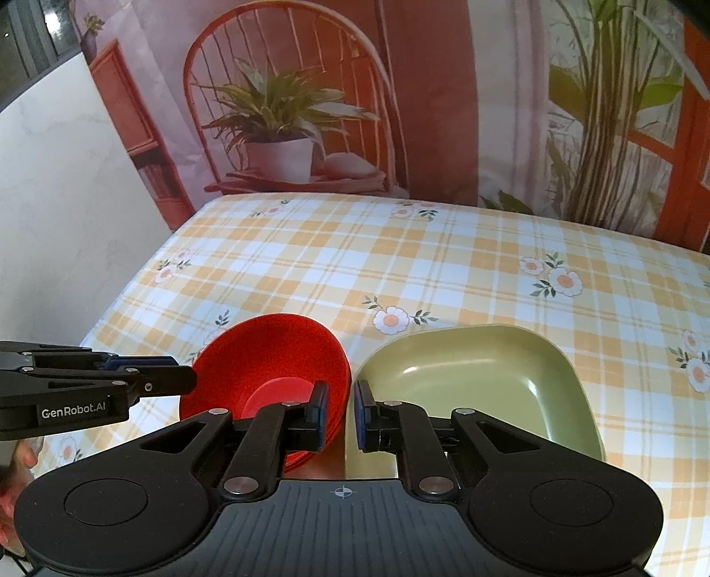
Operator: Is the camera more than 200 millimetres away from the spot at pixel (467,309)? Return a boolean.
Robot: true
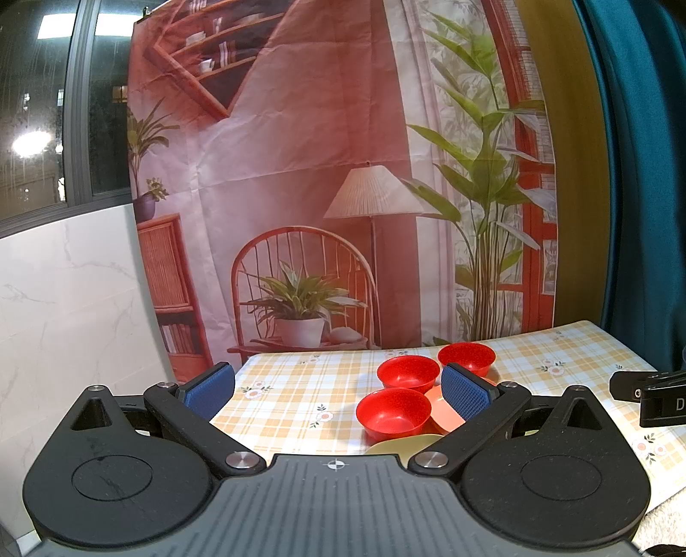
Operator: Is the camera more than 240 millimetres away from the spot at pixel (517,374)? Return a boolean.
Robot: true
